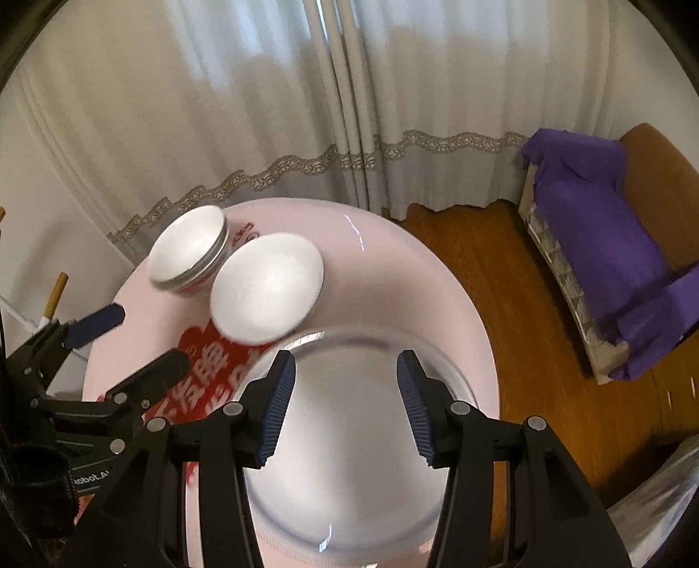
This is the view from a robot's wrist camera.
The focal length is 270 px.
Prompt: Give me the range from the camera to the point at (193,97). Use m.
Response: 0.642 metres

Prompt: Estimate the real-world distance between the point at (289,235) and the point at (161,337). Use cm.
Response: 22.5 centimetres

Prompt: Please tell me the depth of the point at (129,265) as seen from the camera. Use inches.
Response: 50.1 inches

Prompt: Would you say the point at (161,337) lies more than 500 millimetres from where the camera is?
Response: nope

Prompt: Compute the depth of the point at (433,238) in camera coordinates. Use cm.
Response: 111.4 centimetres

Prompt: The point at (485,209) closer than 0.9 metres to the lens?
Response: nope

